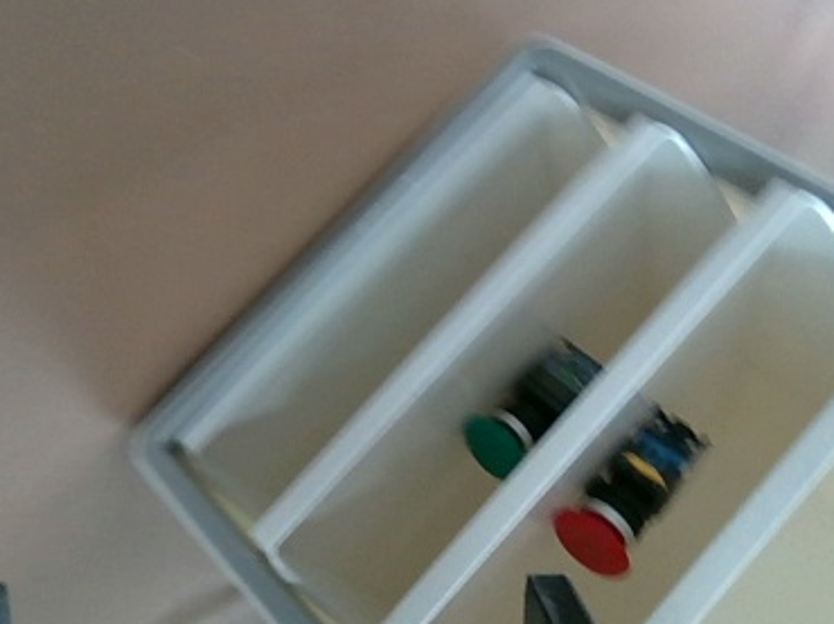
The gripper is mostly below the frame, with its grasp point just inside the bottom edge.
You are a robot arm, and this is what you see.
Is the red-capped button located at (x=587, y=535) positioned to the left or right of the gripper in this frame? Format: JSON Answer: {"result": "right"}
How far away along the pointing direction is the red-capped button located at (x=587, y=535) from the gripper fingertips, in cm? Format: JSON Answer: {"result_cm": 20.1}
